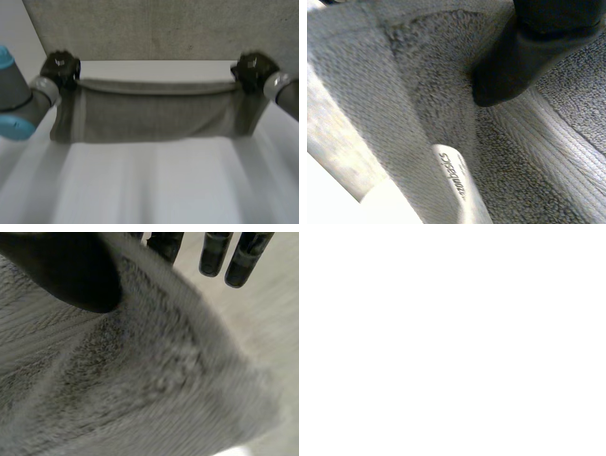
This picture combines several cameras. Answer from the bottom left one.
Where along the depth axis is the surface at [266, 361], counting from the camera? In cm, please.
Roughly 55.9 centimeters

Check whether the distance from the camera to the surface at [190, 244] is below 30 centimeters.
No

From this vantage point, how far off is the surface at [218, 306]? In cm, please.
Roughly 57.9 centimeters

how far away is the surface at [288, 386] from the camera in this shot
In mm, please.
Roughly 550 millimeters

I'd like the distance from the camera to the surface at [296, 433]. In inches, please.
Roughly 22.0 inches

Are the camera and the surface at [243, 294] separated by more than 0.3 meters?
Yes

